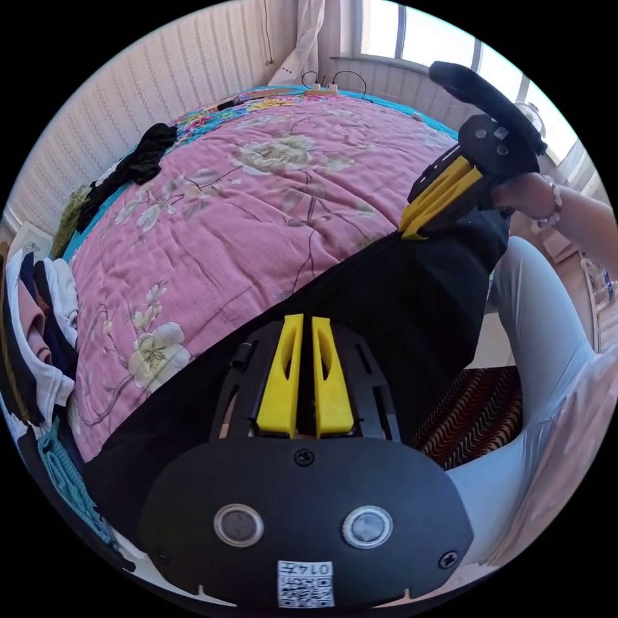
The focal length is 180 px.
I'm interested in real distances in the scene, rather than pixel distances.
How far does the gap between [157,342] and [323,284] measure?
0.631ft

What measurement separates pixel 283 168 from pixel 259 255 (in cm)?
19.6

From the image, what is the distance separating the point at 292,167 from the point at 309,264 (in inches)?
8.38

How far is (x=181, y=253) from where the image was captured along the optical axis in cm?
19.8

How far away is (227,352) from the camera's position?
150 millimetres

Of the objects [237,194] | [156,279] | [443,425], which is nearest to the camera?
[156,279]

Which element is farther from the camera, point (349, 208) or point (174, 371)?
point (349, 208)

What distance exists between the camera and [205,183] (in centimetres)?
24.8

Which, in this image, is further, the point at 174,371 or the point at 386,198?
the point at 386,198

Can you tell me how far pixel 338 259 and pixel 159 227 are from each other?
0.298m

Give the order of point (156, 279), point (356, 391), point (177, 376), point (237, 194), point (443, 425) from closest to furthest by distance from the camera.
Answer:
point (356, 391) → point (177, 376) → point (156, 279) → point (237, 194) → point (443, 425)

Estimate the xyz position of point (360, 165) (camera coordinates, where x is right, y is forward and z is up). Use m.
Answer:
(0.084, 0.241, 0.259)

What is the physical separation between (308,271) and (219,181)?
0.266 metres

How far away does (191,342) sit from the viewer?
0.158 metres

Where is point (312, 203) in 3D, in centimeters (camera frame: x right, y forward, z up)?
(0.1, 21.5, 15.0)

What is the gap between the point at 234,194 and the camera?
0.235 m

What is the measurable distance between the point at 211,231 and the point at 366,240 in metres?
0.203

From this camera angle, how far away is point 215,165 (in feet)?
0.867

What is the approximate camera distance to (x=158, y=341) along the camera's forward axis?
0.512 feet

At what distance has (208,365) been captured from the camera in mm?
147

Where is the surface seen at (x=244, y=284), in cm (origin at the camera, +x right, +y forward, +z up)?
(-6.9, 17.9, 3.2)

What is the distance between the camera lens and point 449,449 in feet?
0.842

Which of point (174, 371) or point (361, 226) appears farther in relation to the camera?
point (361, 226)
